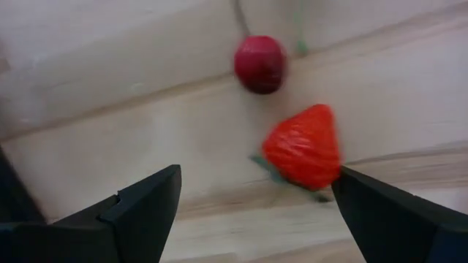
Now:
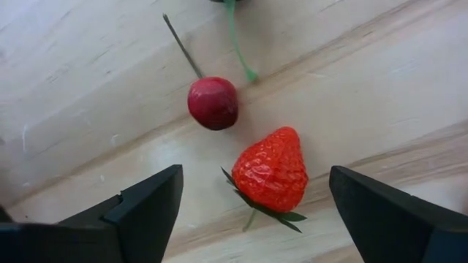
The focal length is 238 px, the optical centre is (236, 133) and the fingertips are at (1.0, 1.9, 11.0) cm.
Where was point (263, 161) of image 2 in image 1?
[303, 133]
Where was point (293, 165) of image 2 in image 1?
[330, 142]
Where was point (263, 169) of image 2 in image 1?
[302, 141]
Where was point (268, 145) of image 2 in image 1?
[308, 118]
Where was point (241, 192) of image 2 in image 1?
[272, 162]
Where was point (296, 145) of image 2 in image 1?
[333, 124]
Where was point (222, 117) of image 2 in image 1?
[270, 80]
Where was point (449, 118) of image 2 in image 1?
out of view
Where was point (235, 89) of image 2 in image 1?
[285, 54]
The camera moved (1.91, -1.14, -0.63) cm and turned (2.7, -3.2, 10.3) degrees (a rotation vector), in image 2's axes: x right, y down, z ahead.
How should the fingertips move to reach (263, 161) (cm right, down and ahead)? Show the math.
In image 1: (303, 133)
Lens distortion: small
Corrected for the turn = (303, 133) rotated by (-2.7, 3.2, -10.3) degrees = (317, 131)
Disparity in x = 317 − 263 = 54 px
Pixels from centre = 317 − 236 = 81 px
Depth = (focal length × move right − pixels from centre × move ahead) / disparity = (238 × 1.91 − 81 × (-0.63)) / 54 = (454.58 − (-51.03)) / 54 = 505.61 / 54 = 9.4 cm
Right of the camera = (x − centre x) × depth / focal length = (263 − 236) × 9.4 / 238 = 1.1 cm
Down from the camera = (y − centre y) × depth / focal length = (161 − 133) × 9.4 / 238 = 1.1 cm
From the fingertips = (right, down, depth) − fingertips = (1.1, 1.1, 9.4) − (1.0, 1.9, 11.0) = (0.1, -0.8, -1.6) cm
Would the fingertips close on that exact spot? maybe
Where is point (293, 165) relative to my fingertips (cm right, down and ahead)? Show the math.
In image 1: (330, 142)
Lens distortion: small
Corrected for the turn = (330, 142) rotated by (-2.7, 3.2, -10.3) degrees = (347, 135)
Disparity in x = 347 − 293 = 54 px
Pixels from centre = 347 − 236 = 111 px
Depth = (focal length × move right − pixels from centre × move ahead) / disparity = (238 × 1.91 − 111 × (-0.63)) / 54 = (454.58 − (-69.93)) / 54 = 524.51 / 54 = 9.7 cm
Right of the camera = (x − centre x) × depth / focal length = (293 − 236) × 9.7 / 238 = 2.3 cm
Down from the camera = (y − centre y) × depth / focal length = (165 − 133) × 9.7 / 238 = 1.3 cm
From the fingertips = (right, down, depth) − fingertips = (2.3, 1.3, 9.7) − (1.0, 1.9, 11.0) = (1.3, -0.6, -1.3) cm
Would the fingertips close on that exact spot? yes
